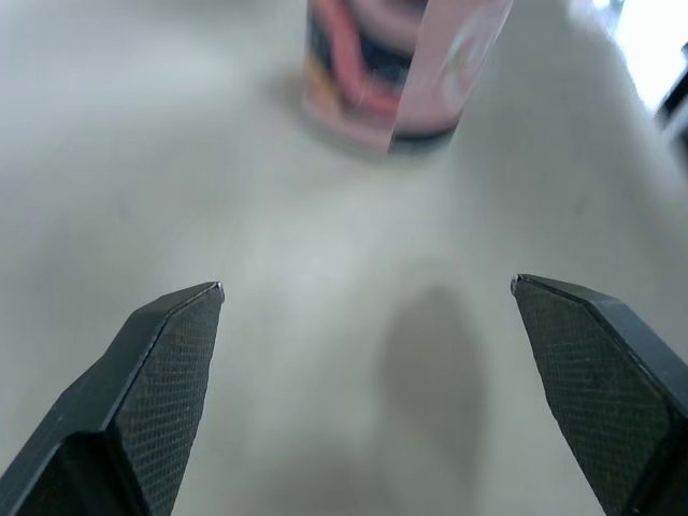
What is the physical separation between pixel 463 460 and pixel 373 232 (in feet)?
0.241

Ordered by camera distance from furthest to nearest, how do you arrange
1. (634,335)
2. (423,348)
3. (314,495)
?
(423,348) → (314,495) → (634,335)

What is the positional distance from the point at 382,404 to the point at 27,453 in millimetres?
77

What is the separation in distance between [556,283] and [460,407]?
43 mm

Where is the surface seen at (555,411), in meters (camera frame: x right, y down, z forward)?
(0.042, 0.031, 0.083)

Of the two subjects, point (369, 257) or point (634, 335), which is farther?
point (369, 257)

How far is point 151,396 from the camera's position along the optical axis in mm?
64

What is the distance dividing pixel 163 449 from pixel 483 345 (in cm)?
8.8

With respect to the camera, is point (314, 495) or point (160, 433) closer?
point (160, 433)

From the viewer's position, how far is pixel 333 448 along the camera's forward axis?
0.331ft

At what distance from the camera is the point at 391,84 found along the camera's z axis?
0.138 m

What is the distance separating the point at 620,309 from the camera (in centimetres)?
7.1

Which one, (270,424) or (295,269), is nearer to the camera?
(270,424)

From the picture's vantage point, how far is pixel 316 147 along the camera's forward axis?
0.543 feet

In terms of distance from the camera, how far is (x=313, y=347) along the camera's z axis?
116mm

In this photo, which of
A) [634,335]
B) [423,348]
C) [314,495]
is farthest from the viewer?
[423,348]

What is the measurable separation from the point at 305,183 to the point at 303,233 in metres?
0.023

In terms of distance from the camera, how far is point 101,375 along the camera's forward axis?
6.2 cm

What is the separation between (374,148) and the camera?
0.163m

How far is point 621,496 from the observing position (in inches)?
2.49

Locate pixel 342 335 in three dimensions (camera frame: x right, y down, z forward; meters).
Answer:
(-0.001, 0.023, 0.119)

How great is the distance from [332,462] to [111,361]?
0.191 ft

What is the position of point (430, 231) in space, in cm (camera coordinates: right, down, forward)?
(2.9, -0.8, 14.6)
